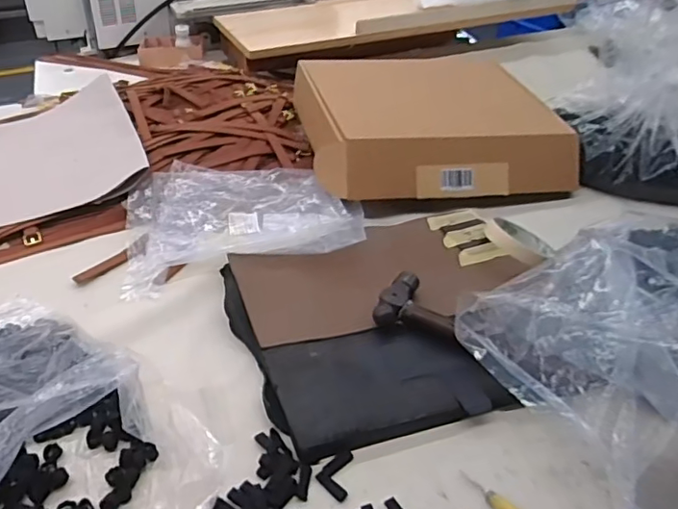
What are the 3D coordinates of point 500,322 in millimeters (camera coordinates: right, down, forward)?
(152, 65, 596)

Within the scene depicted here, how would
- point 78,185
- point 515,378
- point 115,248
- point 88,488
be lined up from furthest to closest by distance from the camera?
point 78,185
point 115,248
point 515,378
point 88,488

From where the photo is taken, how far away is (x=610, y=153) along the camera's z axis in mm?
915

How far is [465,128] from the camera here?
0.90 meters

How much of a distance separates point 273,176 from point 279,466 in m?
0.45

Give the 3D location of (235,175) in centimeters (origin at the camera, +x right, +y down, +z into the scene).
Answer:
(-15.9, -11.9, 80.1)

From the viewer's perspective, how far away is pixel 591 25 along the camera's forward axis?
5.268ft

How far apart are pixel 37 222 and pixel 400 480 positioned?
22.66 inches

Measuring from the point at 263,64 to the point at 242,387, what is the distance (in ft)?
3.24

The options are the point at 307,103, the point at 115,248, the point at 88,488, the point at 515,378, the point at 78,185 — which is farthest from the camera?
the point at 307,103

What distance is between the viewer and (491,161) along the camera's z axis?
0.90 meters

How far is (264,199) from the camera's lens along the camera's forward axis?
0.80m

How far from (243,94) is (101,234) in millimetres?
442

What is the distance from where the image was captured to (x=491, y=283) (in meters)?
0.72

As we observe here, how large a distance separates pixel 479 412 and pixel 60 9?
4.707 ft

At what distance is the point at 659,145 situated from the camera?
928mm

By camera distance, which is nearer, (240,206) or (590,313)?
(590,313)

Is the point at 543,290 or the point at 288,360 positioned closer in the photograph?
the point at 288,360

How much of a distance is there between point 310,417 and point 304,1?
128.5 centimetres

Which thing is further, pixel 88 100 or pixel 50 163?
pixel 88 100

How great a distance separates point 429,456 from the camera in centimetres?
52.4

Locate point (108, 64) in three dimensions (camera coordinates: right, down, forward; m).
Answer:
(-0.627, -0.516, 1.373)

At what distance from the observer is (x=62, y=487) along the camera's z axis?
0.45m
